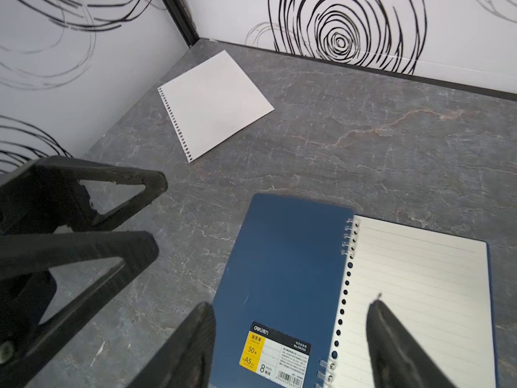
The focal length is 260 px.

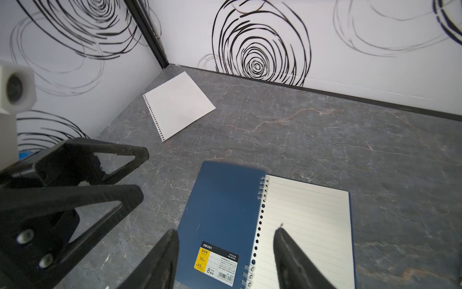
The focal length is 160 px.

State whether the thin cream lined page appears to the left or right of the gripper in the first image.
Right.
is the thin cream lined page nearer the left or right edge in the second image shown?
Right.
